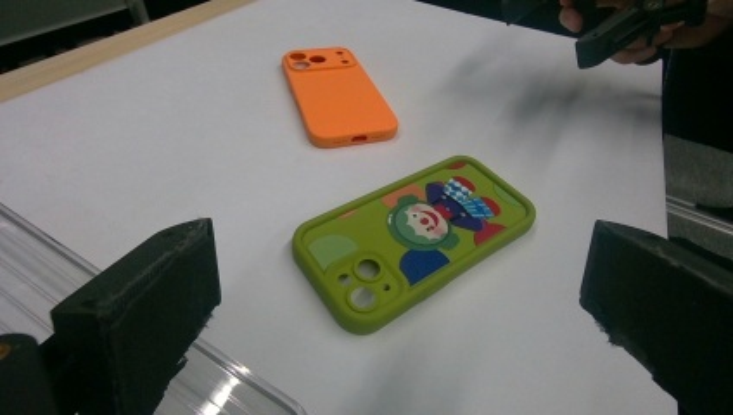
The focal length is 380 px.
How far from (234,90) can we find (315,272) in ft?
0.72

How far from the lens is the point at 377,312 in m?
0.19

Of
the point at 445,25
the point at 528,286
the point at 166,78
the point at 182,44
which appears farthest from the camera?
the point at 445,25

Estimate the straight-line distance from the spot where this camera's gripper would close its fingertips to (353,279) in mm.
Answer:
95

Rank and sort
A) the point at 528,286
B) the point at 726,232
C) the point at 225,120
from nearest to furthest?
the point at 528,286 < the point at 225,120 < the point at 726,232

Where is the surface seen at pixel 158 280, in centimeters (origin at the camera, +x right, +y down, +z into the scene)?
(-3.6, 1.3, 6.4)

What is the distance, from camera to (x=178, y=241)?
7.3 centimetres

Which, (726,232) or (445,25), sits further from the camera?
(726,232)

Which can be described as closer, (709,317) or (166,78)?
(709,317)

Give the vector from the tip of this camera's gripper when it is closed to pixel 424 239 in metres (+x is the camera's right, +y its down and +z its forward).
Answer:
(0.025, 0.011, 0.111)

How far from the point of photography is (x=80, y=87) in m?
0.33

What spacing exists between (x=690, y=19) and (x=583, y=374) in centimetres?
22.8

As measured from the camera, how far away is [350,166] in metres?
0.28

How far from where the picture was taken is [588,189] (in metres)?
0.29

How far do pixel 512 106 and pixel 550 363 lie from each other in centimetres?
25.1

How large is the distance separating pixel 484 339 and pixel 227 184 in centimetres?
19.2

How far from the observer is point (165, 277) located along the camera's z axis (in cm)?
6.6

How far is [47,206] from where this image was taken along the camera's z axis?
0.770 feet

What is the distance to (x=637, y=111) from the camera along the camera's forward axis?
0.37 meters

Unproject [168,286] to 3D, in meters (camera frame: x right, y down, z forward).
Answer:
(-0.036, 0.014, 0.067)

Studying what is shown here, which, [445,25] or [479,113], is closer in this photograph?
[479,113]

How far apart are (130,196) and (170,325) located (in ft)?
0.71

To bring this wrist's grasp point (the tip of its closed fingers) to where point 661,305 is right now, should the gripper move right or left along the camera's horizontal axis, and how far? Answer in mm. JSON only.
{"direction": "right", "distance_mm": 45}

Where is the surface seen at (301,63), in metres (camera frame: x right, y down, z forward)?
(-0.064, -0.142, 0.369)

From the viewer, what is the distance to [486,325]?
0.20 m

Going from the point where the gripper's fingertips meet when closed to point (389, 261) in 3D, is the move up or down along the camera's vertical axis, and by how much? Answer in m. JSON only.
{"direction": "down", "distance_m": 0.023}

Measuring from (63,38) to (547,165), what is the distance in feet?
7.10
